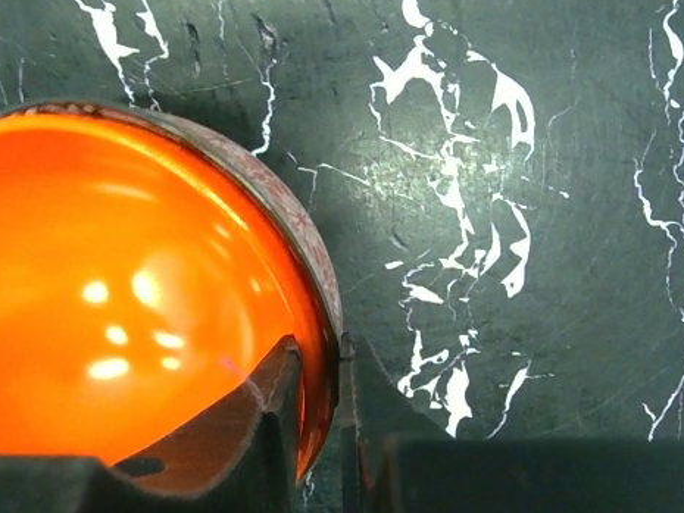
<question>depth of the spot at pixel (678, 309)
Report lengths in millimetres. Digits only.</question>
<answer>239</answer>
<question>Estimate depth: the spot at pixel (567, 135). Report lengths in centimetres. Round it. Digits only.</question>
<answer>21</answer>
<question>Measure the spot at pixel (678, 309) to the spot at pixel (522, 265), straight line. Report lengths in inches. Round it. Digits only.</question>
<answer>3</answer>
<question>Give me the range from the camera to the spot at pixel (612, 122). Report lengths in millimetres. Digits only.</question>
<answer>211</answer>
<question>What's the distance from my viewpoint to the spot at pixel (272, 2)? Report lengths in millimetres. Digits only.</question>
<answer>191</answer>
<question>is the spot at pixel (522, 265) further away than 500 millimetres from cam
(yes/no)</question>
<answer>No.</answer>
